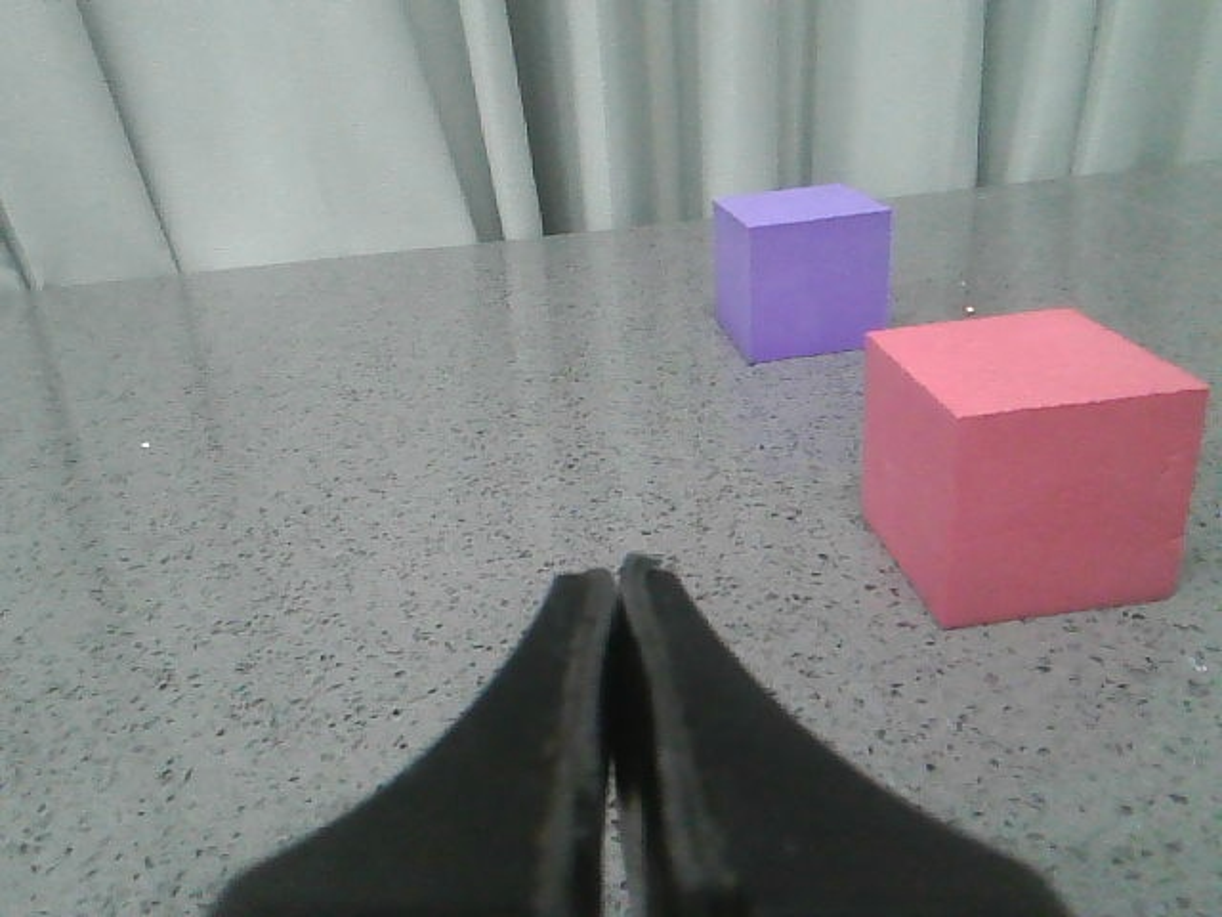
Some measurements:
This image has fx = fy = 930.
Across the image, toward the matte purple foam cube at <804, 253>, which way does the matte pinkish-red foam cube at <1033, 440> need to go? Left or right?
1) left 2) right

1

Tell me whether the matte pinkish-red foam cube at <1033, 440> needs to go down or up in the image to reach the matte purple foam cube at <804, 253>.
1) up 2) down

1

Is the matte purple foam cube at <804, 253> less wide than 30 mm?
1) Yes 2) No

2

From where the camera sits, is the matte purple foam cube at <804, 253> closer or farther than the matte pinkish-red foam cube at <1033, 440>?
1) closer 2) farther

2

